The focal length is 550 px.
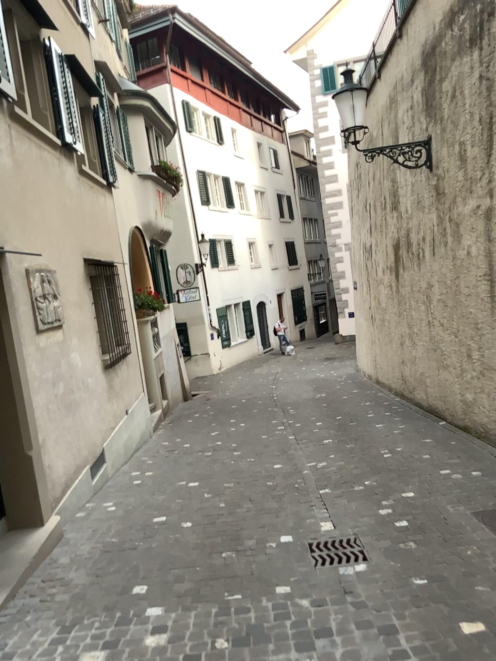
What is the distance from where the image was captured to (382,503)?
4.53 metres

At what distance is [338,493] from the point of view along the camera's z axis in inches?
195

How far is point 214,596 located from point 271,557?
600 mm

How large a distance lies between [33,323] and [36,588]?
223cm

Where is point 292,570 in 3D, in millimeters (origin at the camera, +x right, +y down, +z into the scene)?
(279, 1574, 3572)

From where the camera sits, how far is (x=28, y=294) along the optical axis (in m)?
4.86

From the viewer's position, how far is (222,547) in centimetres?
408

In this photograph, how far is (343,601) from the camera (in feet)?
10.1

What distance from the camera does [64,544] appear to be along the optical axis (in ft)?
14.8

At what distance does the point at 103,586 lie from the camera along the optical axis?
3.67 meters

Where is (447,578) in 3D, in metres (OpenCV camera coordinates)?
(1.14, 1.44, 3.17)

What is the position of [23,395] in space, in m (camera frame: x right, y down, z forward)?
(-1.87, 0.55, 4.55)

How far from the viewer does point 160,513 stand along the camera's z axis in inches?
196

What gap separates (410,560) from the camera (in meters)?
3.47
